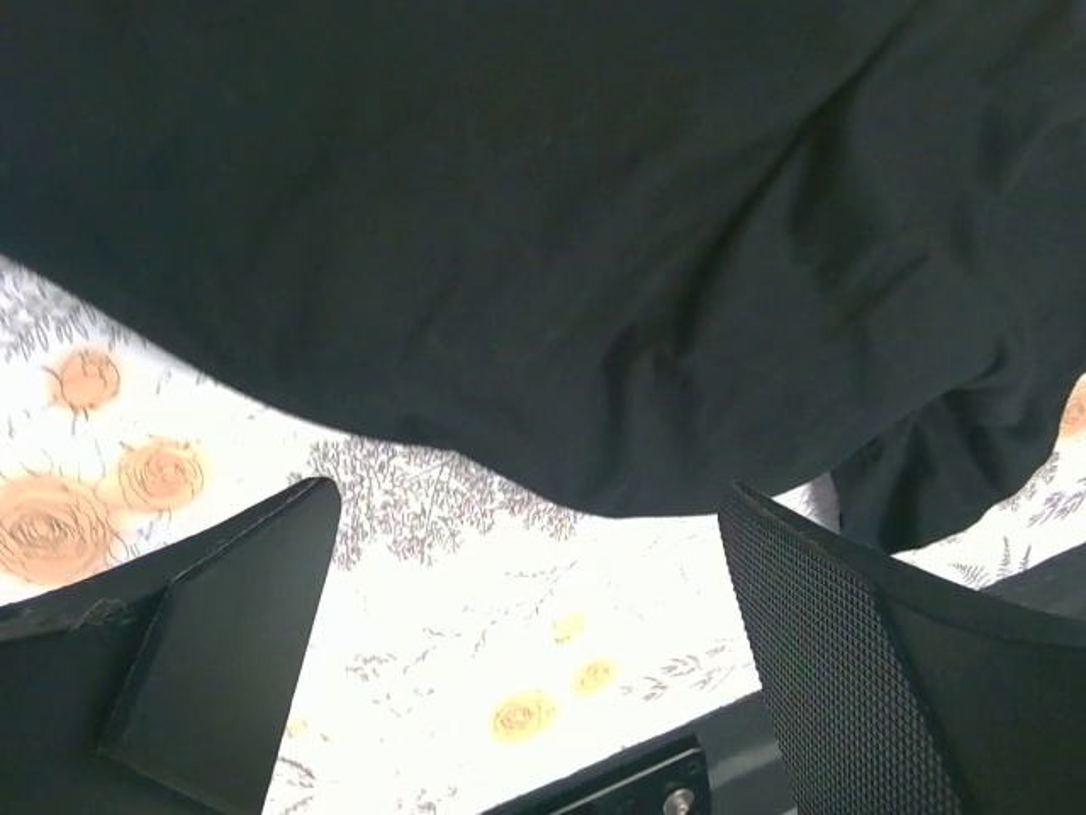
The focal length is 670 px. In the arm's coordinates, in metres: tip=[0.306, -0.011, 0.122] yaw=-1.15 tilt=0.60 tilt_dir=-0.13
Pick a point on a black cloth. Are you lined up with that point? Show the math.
Black cloth: at (638, 253)
Where the gripper would land if it went straight down: (435, 369)
Error right in the picture ≈ 0.079 m
Error up in the picture ≈ 0.036 m
Picture right, in the arm's axes = (cos(yaw), sin(yaw)) = (cos(-1.15), sin(-1.15)) = (0.408, -0.913)
Picture up, in the arm's axes = (-sin(yaw), cos(yaw)) = (0.913, 0.408)
Move = error right · picture right + error up · picture up = 0.079 · (0.408, -0.913) + 0.036 · (0.913, 0.408) = (0.065, -0.057) m
Target = tip + move = (0.306, -0.011) + (0.065, -0.057) = (0.371, -0.068) m
Length of the move = √(0.065² + (-0.057)²) = 0.086 m
Lined up (within 0.02 m)? 0.086 ≥ 0.02, so no
